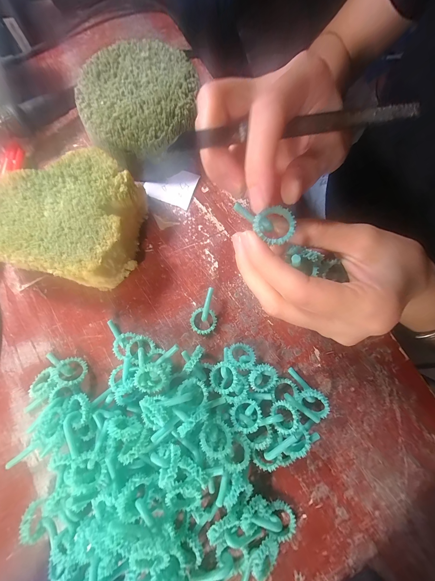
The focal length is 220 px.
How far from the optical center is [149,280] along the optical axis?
0.189 m

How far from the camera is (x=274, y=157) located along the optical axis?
0.102 m

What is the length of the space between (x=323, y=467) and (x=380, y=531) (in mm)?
51

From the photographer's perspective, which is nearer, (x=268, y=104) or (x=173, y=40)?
(x=268, y=104)

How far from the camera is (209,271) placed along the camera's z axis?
0.629 feet

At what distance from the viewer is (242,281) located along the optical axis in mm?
190

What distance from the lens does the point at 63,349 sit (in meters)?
0.177

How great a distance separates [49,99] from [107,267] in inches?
6.82

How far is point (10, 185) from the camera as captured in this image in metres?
0.160

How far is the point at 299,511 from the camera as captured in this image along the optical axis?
0.154 metres

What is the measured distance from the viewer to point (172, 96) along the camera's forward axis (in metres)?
0.176

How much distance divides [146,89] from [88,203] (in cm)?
10.4

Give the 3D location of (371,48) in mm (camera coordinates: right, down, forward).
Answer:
(160, -250, 230)

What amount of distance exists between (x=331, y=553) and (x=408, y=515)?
59mm

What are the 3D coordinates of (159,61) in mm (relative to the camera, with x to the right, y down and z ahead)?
(-48, -190, 184)

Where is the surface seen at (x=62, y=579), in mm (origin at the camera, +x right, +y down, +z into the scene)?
(-95, 177, 136)

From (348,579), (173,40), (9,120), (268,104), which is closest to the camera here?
(268,104)

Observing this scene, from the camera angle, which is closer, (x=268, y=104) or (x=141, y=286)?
(x=268, y=104)

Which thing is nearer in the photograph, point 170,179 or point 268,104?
point 268,104

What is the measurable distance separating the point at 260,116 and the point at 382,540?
0.884 ft

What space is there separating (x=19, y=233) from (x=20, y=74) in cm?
17.6

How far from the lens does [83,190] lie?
0.163 m

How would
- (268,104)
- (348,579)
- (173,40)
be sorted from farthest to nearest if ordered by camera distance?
(173,40) > (348,579) > (268,104)
